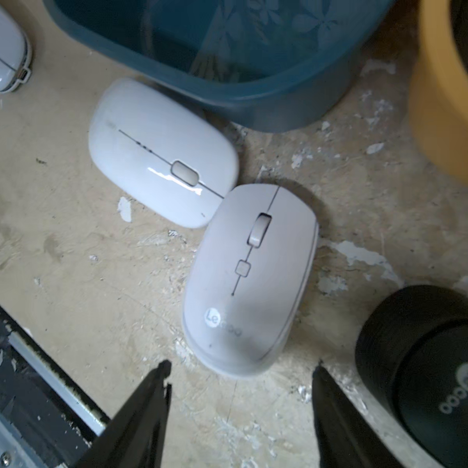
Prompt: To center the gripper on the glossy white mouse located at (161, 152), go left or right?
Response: left

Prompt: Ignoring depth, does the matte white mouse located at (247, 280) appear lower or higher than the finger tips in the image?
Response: higher

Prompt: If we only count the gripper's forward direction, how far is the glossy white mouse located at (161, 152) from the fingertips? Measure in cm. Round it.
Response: 8

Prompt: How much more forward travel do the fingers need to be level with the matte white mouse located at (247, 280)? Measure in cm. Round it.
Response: 4

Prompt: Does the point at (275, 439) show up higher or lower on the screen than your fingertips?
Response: lower

